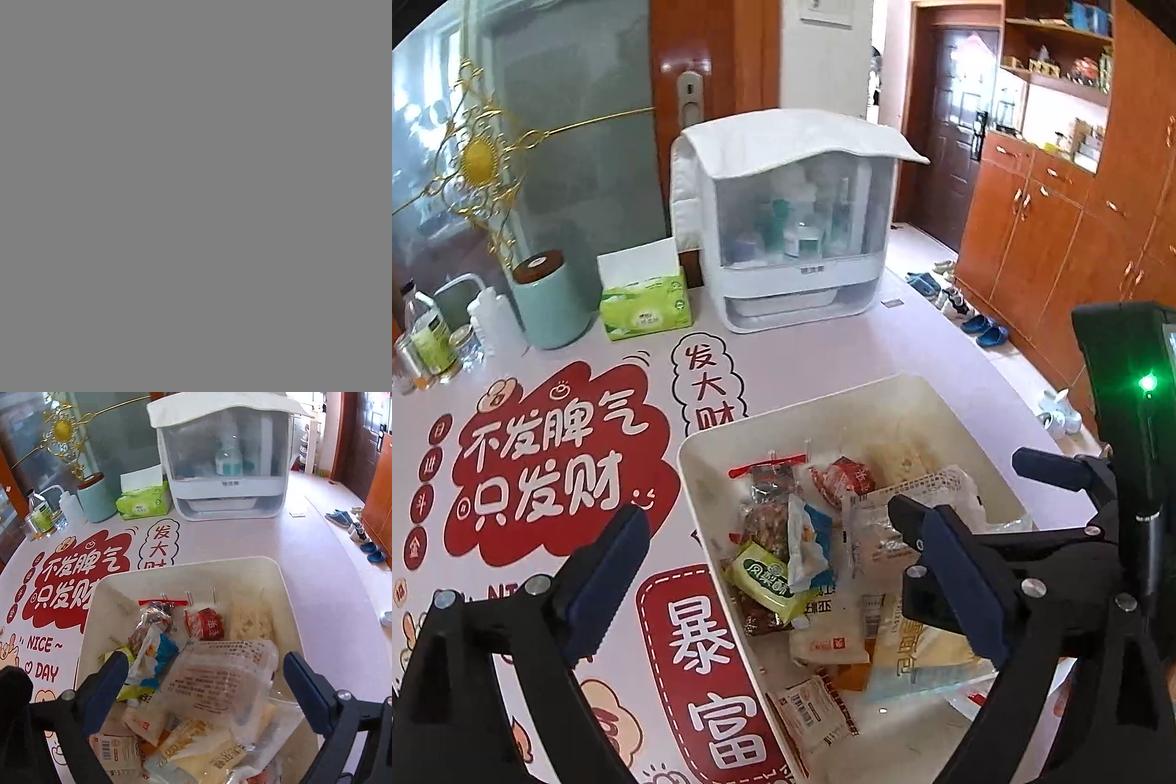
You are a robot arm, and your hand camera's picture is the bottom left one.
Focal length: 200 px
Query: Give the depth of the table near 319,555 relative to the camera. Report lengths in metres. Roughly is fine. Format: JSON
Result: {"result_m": 0.35}
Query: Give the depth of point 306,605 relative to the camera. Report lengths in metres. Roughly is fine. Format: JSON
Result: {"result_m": 0.29}
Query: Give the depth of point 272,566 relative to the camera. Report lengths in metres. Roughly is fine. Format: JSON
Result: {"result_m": 0.24}
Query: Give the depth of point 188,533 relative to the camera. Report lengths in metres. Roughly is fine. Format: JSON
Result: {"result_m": 0.43}
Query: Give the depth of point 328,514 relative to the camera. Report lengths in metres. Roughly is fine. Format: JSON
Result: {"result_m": 1.56}
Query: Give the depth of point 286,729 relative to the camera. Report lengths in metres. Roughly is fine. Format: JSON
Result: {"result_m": 0.12}
